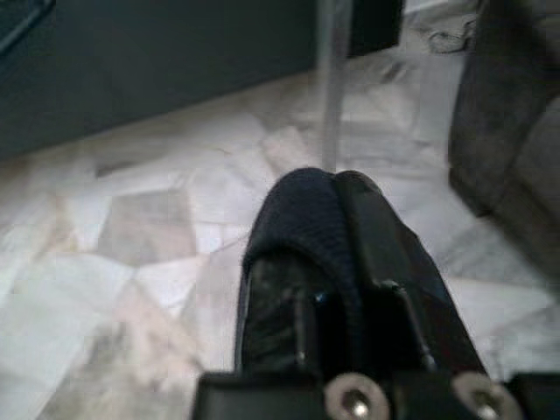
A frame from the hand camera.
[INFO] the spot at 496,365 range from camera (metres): 0.699
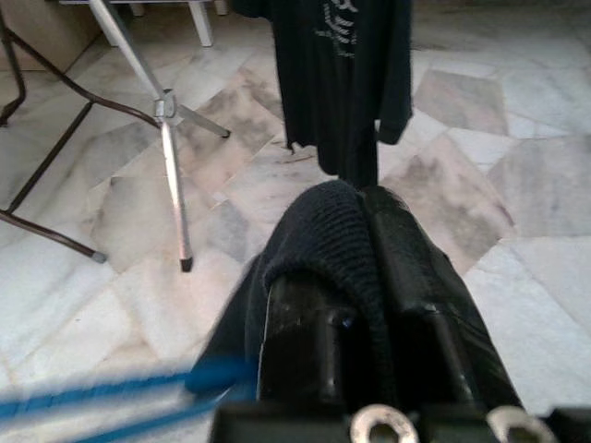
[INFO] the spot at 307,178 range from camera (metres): 1.030
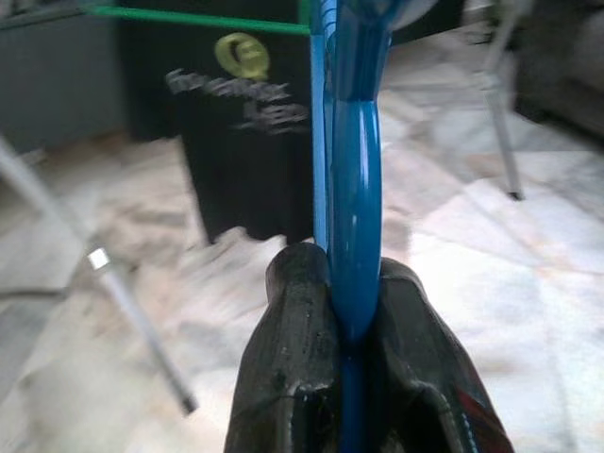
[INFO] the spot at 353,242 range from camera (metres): 0.064
